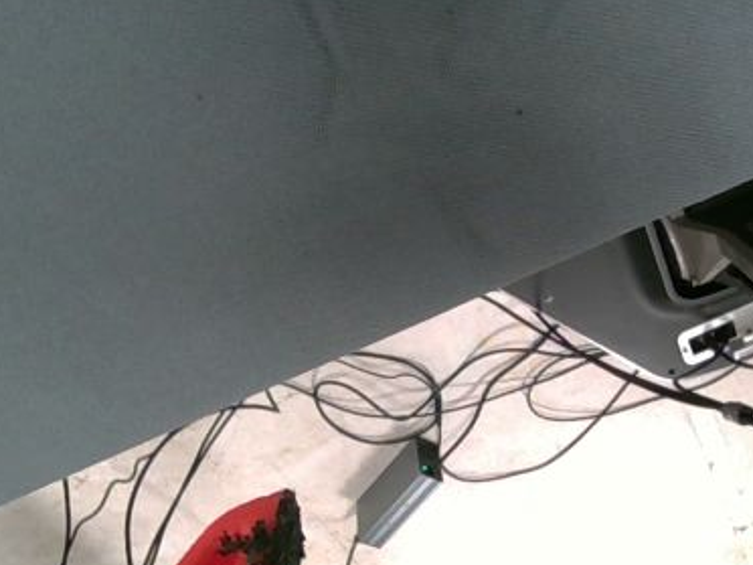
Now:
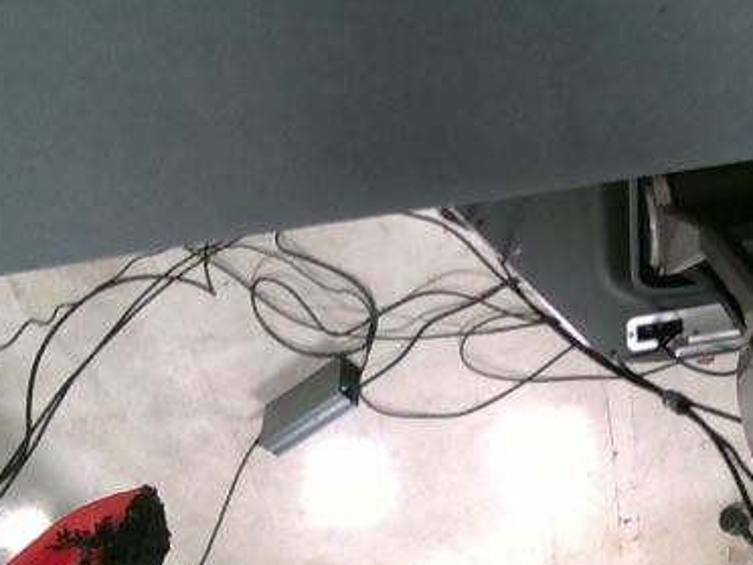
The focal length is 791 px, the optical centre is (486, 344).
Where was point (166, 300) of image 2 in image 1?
[237, 426]
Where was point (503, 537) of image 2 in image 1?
out of view
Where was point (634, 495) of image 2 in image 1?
[743, 500]
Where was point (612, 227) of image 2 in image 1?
[634, 252]
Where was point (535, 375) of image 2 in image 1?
[608, 408]
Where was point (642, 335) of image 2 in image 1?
[696, 347]
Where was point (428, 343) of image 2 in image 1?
[494, 403]
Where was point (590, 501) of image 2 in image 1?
[698, 517]
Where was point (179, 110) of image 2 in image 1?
[104, 330]
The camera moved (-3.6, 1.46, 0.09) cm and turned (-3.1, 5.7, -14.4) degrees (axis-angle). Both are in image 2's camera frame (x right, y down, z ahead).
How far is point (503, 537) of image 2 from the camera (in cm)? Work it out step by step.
In image 1: out of view, so can't triangulate
Estimated depth ≈ 173.8 cm
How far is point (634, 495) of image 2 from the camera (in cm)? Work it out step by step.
In image 1: (743, 500)
Lens distortion: small
Corrected for the turn = (743, 500) rotated by (3.1, -5.7, 14.4) degrees = (617, 500)
Disparity in x = 617 − 634 = -17 px
Pixels from centre = 617 − 486 = 131 px
Depth = (focal length × move right − pixels from centre × move ahead) ÷ disparity = (791 × (-3.6) − 131 × 0.09) ÷ (-17) = (-2847.6 − 11.79) ÷ (-17) = -2859.39 ÷ (-17) = 168.2 cm
